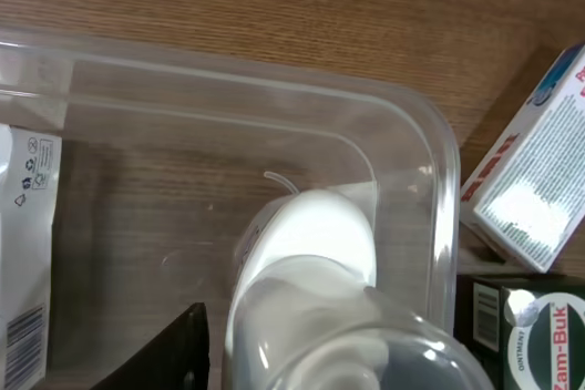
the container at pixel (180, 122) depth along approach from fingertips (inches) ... 4
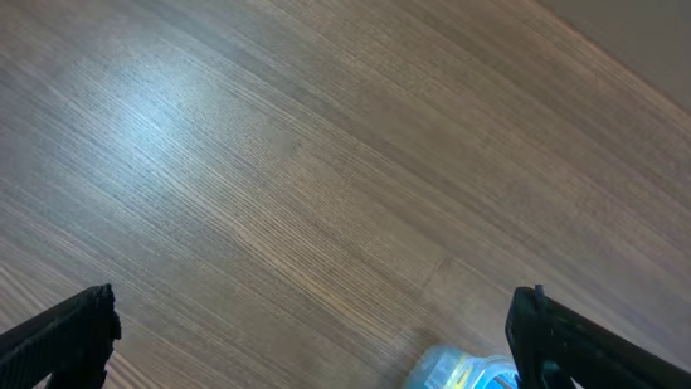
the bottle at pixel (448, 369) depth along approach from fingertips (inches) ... 6
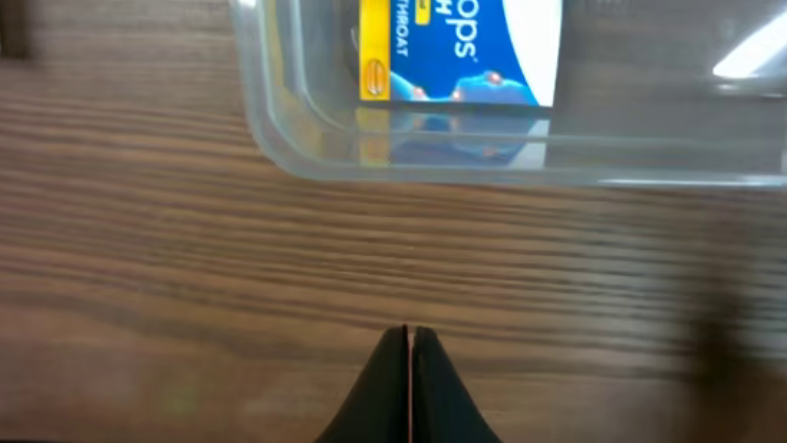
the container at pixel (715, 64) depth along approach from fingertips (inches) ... 6
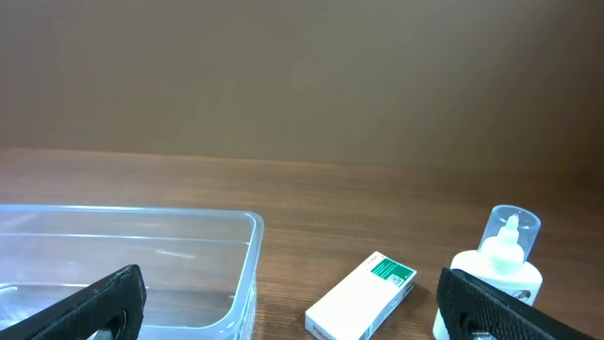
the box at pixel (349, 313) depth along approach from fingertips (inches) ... 5
